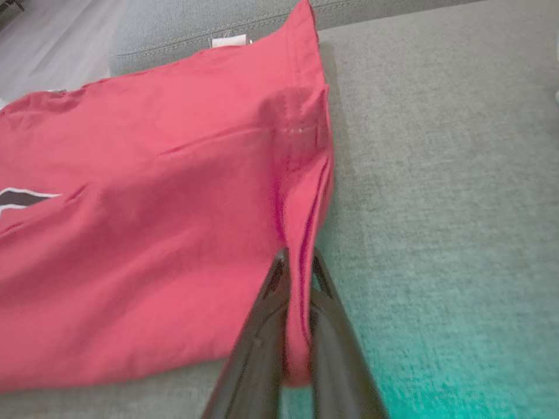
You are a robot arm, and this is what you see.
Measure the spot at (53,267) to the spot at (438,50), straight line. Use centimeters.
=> Roughly 22.5cm in a straight line.
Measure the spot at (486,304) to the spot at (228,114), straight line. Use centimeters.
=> Roughly 14.5cm in a straight line.
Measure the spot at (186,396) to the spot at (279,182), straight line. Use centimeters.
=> Roughly 8.0cm in a straight line.
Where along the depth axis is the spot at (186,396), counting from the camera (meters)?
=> Its depth is about 0.087m.
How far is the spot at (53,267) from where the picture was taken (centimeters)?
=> About 11.2cm from the camera.
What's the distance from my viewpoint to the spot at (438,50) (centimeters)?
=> I'd estimate 17.1cm.
